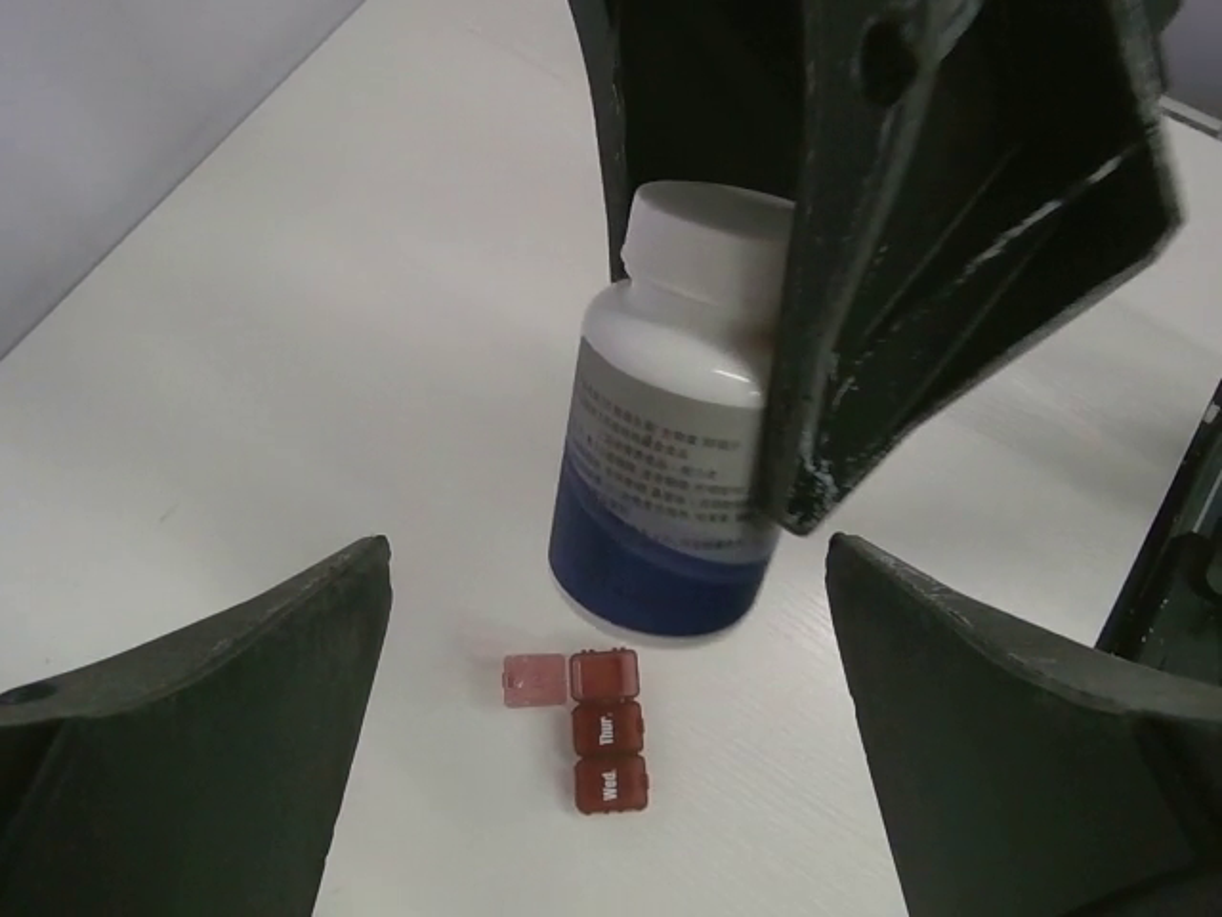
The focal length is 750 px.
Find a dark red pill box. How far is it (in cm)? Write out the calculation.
Position in the image: (600, 673)
Endpoints: (569, 676), (638, 673)
Apparent size = sqrt((638 - 569)^2 + (676 - 673)^2) = 69 px
Real size: about 3.9 cm
Depth = focal length * real size / apparent size = 750 * 3.9 / 69 = 42.4 cm
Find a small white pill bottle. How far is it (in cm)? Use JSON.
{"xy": [659, 549], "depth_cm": 14.6}
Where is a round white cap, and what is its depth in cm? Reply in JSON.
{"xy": [711, 243], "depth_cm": 12.3}
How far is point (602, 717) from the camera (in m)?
0.414
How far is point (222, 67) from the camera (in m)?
0.544
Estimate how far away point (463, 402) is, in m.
0.498
